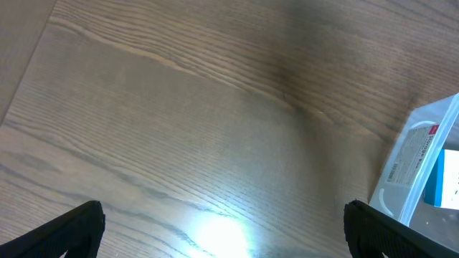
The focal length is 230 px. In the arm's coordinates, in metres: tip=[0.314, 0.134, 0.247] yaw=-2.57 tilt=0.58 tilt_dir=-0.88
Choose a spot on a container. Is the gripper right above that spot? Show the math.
Container: pixel (429, 133)
Where the gripper would land: (242, 172)
Gap right in the picture: about 0.221 m
Gap up in the picture: about 0.052 m
Picture right, in the arm's axes = (cos(yaw), sin(yaw)) = (cos(-2.57), sin(-2.57)) = (-0.841, -0.541)
Picture up, in the arm's axes = (-sin(yaw), cos(yaw)) = (0.541, -0.841)
Move = gap right * picture right + gap up * picture up = 0.221 * (-0.841, -0.541) + 0.052 * (0.541, -0.841) = (-0.158, -0.163) m
New position = tip + move = (0.314, 0.134) + (-0.158, -0.163) = (0.156, -0.029) m
Length of the move = sqrt((-0.158)^2 + (-0.163)^2) = 0.227 m
Lined up (within 0.02 m)? 0.227 >= 0.02, so no
